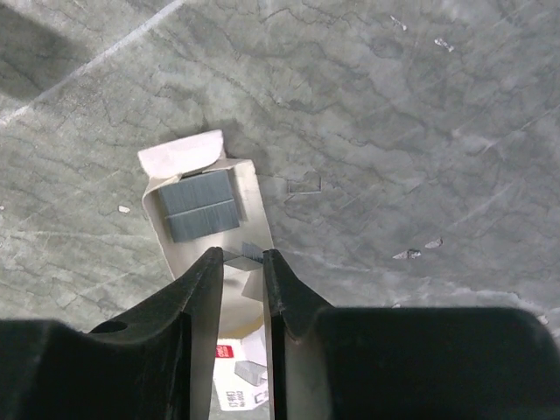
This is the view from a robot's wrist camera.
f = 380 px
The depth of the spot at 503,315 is 0.035 meters.
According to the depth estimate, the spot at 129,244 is 0.155 meters from the camera.
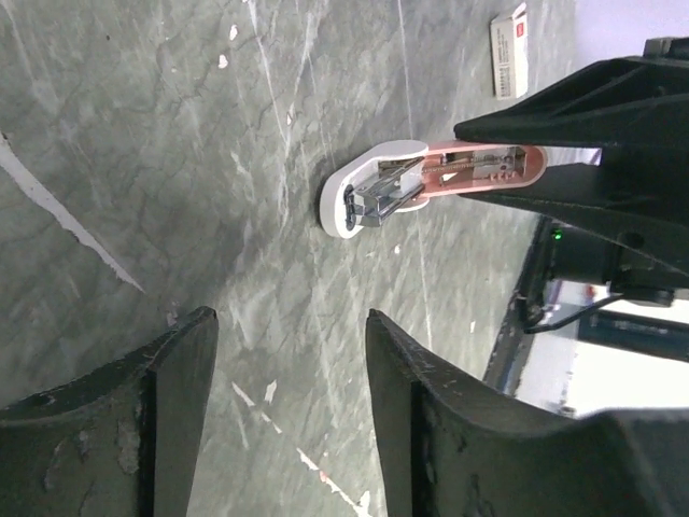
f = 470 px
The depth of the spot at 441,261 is 0.316 meters.
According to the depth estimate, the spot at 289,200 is 0.179 meters from the camera.
